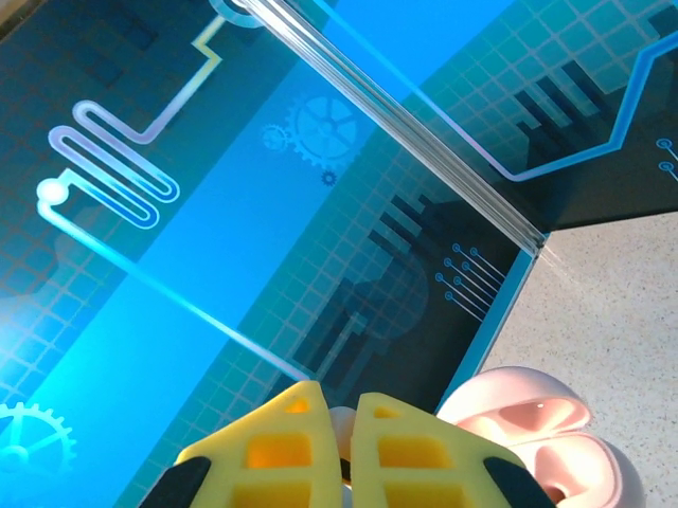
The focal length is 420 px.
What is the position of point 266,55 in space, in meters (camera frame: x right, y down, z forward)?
(-0.134, -0.367, 0.745)

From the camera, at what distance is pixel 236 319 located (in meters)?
0.702

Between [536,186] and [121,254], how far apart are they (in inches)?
28.83

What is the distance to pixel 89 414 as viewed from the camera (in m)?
0.619

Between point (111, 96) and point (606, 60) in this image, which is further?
point (111, 96)

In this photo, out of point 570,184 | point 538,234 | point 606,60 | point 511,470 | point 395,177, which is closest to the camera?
point 511,470

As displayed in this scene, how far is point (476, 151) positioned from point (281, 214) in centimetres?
38.6

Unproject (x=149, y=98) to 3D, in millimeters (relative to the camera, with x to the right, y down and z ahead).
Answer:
(-312, -262, 675)

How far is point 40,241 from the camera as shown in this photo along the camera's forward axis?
61.2 centimetres

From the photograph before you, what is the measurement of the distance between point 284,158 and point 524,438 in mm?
686

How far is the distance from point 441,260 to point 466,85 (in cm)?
33.5

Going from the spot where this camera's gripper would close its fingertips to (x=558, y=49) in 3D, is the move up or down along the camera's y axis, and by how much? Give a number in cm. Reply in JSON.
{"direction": "up", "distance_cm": 30.5}

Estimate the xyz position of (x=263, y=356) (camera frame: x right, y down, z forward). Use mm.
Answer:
(-133, 168, 712)

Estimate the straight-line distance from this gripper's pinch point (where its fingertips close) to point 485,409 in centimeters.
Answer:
4.8

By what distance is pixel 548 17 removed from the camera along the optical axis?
19.88 inches

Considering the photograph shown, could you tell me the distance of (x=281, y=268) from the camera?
73.3 centimetres

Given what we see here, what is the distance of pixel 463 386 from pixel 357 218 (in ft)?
2.191

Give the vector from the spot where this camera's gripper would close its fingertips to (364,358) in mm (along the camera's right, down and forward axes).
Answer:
(44, 152, 680)

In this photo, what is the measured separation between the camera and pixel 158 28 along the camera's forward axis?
0.684 meters

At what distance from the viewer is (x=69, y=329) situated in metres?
0.618

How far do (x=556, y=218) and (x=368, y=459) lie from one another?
0.865 m

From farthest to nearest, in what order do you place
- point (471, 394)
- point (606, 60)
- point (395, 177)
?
point (395, 177), point (606, 60), point (471, 394)

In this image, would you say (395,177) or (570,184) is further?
(395,177)

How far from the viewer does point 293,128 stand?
0.756 m

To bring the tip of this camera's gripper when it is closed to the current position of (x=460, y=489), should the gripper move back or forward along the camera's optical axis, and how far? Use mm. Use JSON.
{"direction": "back", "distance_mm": 36}

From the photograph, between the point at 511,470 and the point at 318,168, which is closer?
the point at 511,470

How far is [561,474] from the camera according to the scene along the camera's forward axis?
0.363 feet
